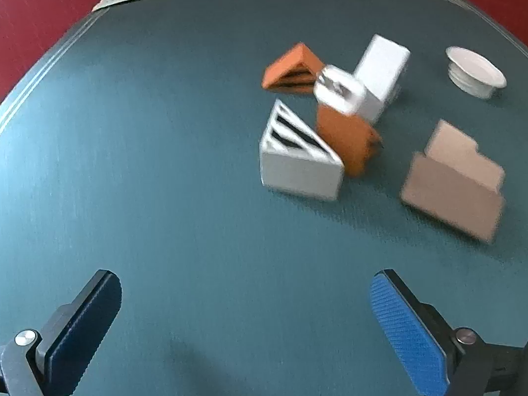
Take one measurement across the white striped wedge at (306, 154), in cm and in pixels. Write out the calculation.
Real span ≈ 4.5 cm
Endpoints: (261, 139), (344, 167)
Span in pixels = sqrt((344 - 261)^2 + (167 - 139)^2) = 88 px
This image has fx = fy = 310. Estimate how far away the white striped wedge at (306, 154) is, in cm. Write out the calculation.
Distance = focal length * real span / span in pixels = 310 * 4.5 / 88 = 15.9 cm
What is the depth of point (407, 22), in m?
0.345
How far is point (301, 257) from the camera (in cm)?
14.8
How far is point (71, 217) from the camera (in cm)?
17.1
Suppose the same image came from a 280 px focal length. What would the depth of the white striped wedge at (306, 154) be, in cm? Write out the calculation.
Distance = focal length * real span / span in pixels = 280 * 4.5 / 88 = 14.3 cm
